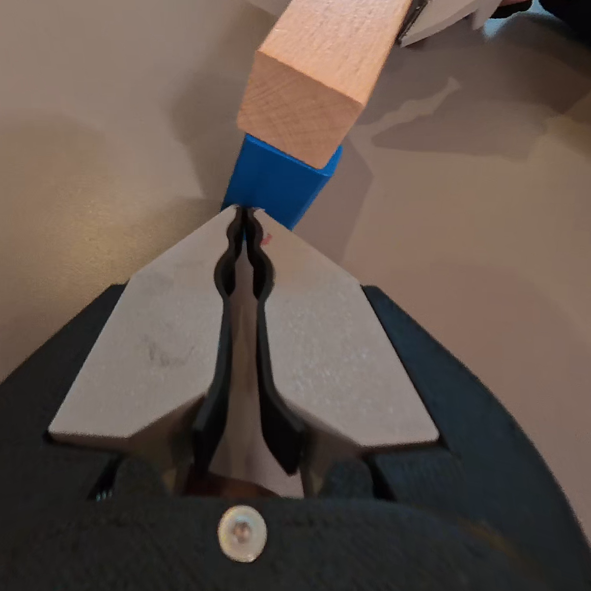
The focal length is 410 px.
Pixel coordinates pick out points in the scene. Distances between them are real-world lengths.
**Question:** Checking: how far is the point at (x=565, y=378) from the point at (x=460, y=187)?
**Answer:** 4.0 in

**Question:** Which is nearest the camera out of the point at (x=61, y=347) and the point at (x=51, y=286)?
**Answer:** the point at (x=61, y=347)

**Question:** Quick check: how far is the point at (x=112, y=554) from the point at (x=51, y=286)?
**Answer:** 4.8 in

